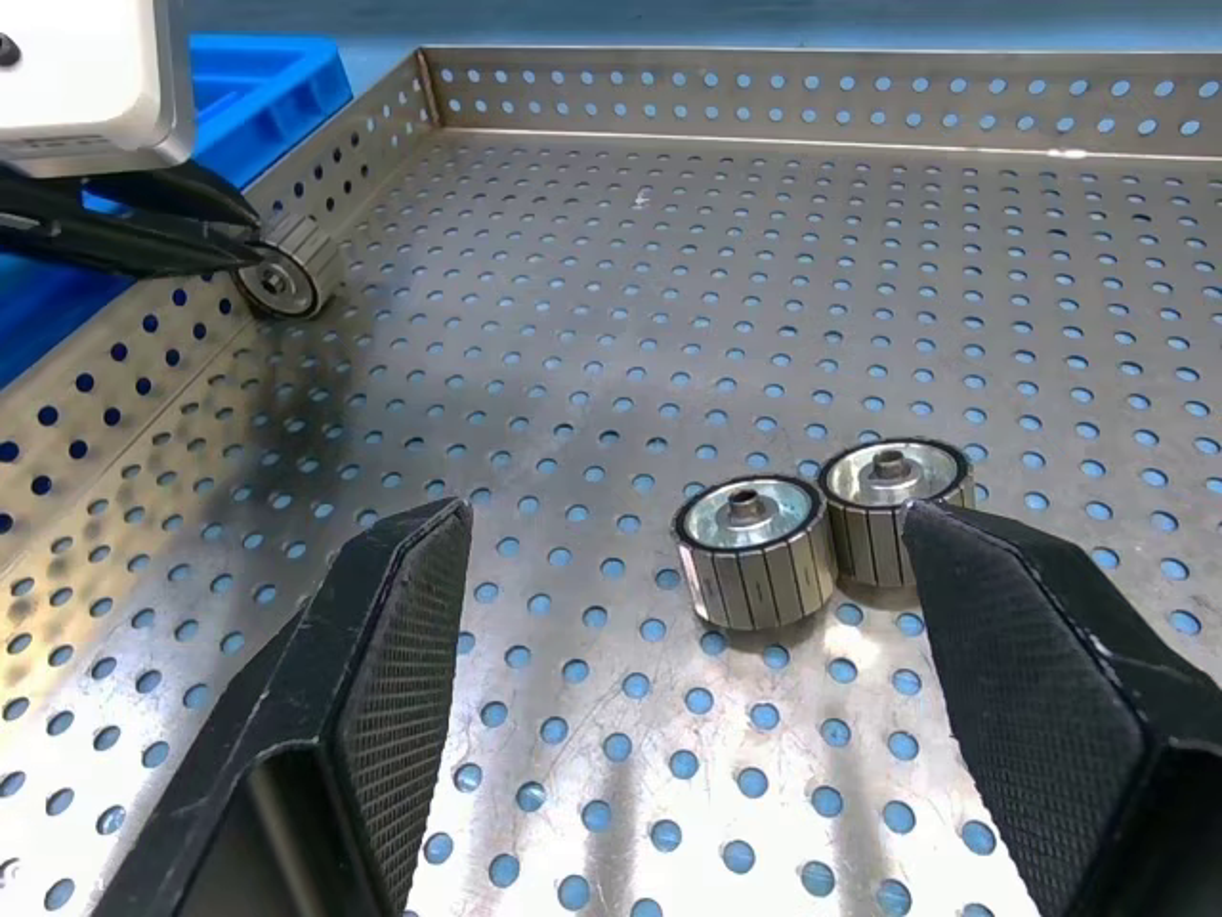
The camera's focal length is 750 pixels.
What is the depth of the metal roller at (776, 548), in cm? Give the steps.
Real size ≈ 3.3 cm
Edges: (682, 565), (829, 540)
Size in pixels = √((829 - 682)² + (565 - 540)²) = 149 px
Distance = focal length × real size / size in pixels = 750 × 3.3 / 149 = 16.6 cm
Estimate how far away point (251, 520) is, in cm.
23.0
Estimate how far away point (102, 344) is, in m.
0.241
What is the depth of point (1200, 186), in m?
0.284
